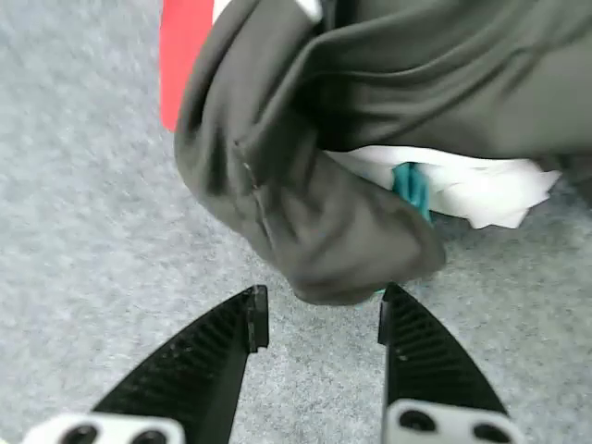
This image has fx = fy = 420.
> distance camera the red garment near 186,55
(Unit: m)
Around 0.179 m.
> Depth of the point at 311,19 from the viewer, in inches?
Looks like 5.2 in.
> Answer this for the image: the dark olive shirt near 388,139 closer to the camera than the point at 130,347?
yep
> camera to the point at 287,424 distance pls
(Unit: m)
The point at 287,424 sits about 0.239 m away.
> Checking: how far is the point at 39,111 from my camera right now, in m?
It's about 0.243 m away.
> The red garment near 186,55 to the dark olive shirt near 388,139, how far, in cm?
It comes to 9.3 cm.
